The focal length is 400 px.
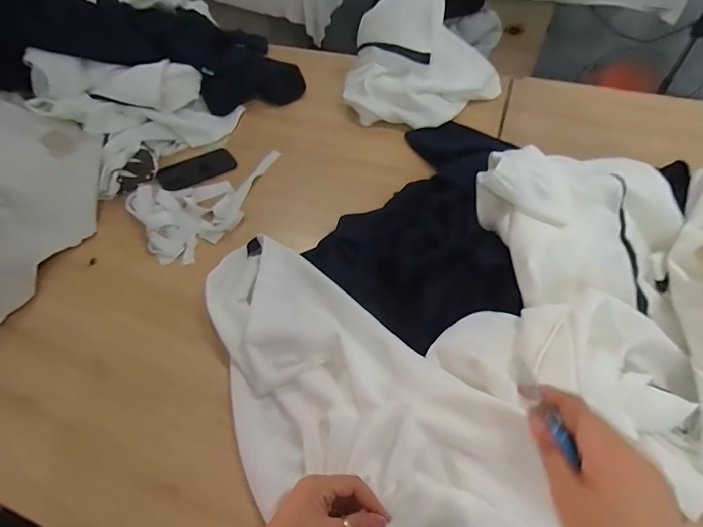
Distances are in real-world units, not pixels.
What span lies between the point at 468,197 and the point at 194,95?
685mm

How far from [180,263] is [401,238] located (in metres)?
0.364

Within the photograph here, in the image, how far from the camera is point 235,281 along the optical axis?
62.4 cm

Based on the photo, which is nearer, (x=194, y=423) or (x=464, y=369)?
(x=464, y=369)

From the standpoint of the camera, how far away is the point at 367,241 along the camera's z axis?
623 millimetres

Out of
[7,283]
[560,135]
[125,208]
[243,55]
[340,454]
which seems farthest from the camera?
[243,55]

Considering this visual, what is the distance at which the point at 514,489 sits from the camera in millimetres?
380

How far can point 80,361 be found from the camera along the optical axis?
55.2cm

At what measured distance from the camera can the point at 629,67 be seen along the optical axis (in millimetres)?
2041

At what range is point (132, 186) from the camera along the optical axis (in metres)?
0.753

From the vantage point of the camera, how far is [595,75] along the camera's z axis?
7.064ft

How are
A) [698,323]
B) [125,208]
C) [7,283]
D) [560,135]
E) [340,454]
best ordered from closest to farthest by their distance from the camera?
1. [340,454]
2. [698,323]
3. [7,283]
4. [125,208]
5. [560,135]

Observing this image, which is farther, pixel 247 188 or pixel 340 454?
pixel 247 188

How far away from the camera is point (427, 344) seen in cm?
49.8

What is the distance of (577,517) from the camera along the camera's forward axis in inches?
9.03

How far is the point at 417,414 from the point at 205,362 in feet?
1.030

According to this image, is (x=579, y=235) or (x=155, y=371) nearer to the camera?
(x=579, y=235)

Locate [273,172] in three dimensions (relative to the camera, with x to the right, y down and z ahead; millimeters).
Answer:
(-156, -181, 782)

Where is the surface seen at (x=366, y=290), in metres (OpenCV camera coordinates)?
(0.020, 0.039, 0.559)

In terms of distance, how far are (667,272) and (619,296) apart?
90 mm

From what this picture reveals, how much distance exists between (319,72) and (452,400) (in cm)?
88.2

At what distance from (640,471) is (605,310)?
0.854ft

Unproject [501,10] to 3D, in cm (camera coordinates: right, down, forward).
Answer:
(65.3, -110.7, 175.4)
